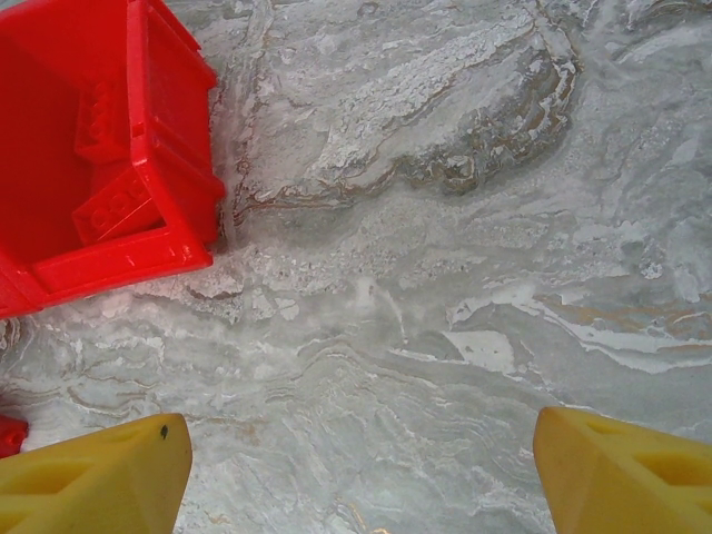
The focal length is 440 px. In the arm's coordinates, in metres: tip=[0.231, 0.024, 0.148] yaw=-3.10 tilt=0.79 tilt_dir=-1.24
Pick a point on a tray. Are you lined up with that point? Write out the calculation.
Tray: pixel (168, 135)
Spot straight below the gripper: (437, 415)
Offset right in the image: about -0.122 m
Offset up in the image: about 0.143 m
Image right, in the arm's axes = (cos(yaw), sin(yaw)) = (cos(-3.10), sin(-3.10)) = (-0.999, -0.042)
Image up, in the arm's axes = (-sin(yaw), cos(yaw)) = (0.042, -0.999)
Move = offset right * image right + offset up * image up = -0.122 * (-0.999, -0.042) + 0.143 * (0.042, -0.999) = (0.128, -0.138) m
Goal = tip + move = (0.231, 0.024) + (0.128, -0.138) = (0.359, -0.114) m
Length of the move = sqrt(0.128^2 + (-0.138)^2) = 0.188 m
Lined up (within 0.02 m)? 0.188 >= 0.02, so no
